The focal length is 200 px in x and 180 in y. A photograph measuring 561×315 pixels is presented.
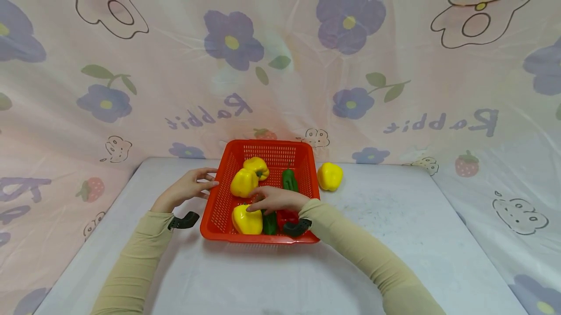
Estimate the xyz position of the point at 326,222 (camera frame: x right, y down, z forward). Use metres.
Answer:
(0.089, 0.136, 0.384)

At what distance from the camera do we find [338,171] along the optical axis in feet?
2.032

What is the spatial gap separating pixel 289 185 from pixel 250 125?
0.229 metres

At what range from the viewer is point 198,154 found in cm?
70.3

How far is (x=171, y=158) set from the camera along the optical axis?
2.346ft

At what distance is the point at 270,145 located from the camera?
658 mm

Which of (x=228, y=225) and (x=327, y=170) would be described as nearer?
(x=228, y=225)

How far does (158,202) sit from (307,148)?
0.415 m

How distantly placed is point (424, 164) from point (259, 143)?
0.574m

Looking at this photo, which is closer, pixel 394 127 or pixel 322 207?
pixel 322 207

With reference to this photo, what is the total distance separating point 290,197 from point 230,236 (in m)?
0.151

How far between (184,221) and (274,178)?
320mm

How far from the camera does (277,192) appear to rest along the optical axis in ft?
1.453

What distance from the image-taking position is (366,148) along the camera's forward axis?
66.3 centimetres

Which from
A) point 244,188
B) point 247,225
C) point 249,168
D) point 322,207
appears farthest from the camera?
point 249,168

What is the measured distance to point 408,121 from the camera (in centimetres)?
54.5

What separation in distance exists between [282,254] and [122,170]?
0.537 meters

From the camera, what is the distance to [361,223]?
0.563 metres

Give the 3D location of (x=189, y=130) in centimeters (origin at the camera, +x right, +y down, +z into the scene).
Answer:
(-25.7, -8.5, 59.0)

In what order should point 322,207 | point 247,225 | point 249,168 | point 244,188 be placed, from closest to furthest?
point 322,207 < point 247,225 < point 244,188 < point 249,168

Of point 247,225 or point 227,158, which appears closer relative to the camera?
point 247,225

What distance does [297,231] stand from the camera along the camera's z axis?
410 mm

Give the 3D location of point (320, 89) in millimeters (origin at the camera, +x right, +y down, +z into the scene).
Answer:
(98, -177, 486)
